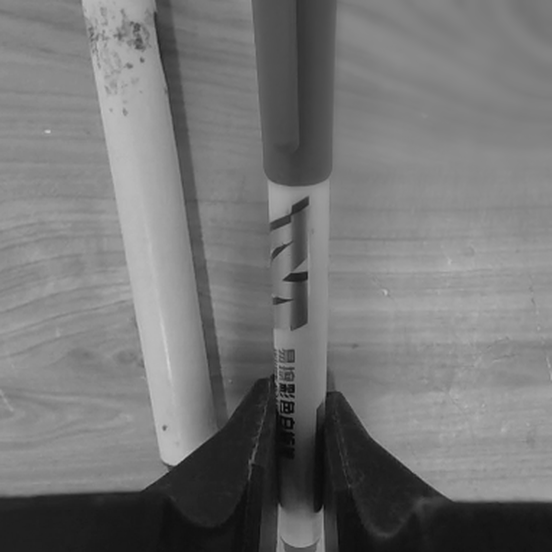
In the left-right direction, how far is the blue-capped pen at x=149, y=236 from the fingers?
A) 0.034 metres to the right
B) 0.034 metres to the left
B
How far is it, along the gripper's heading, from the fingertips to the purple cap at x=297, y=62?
0.010 metres
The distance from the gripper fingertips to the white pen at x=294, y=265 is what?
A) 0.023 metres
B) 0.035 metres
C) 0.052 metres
C
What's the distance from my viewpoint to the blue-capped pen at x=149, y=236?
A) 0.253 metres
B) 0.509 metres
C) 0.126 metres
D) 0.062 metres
C
